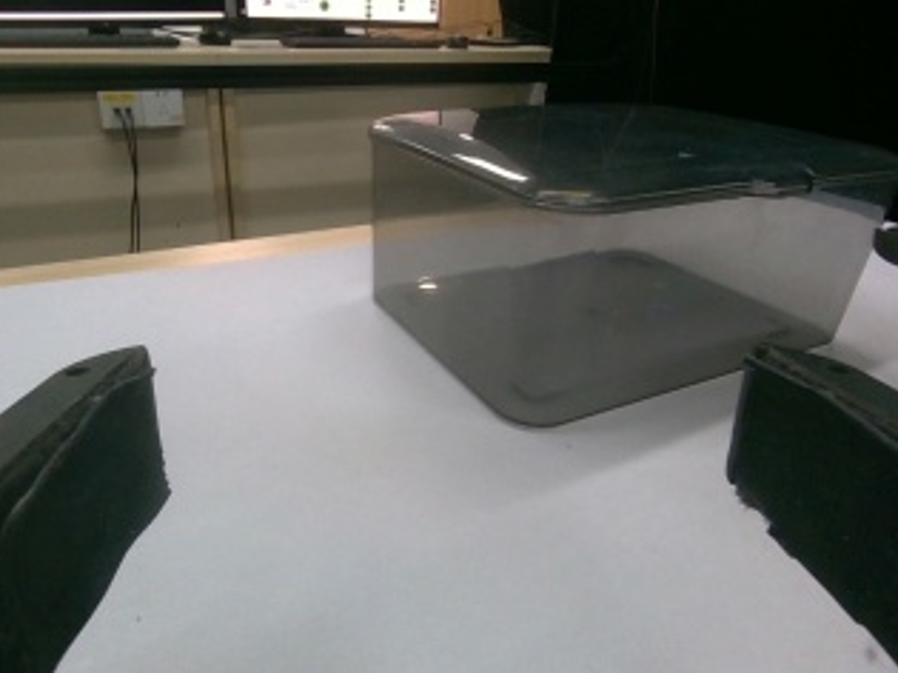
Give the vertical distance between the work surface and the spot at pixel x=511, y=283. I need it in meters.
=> 0.063
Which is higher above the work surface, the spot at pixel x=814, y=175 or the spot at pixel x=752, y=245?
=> spot at pixel x=814, y=175
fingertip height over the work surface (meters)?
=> 0.104
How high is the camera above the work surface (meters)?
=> 0.166
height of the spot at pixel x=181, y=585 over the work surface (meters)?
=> 0.000
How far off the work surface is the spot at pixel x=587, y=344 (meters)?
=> 0.039
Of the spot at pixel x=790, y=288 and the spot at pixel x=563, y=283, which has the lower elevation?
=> spot at pixel x=790, y=288
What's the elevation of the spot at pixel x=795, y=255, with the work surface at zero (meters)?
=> 0.062
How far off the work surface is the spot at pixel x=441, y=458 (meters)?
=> 0.000
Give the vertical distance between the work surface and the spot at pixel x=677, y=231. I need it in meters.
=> 0.084
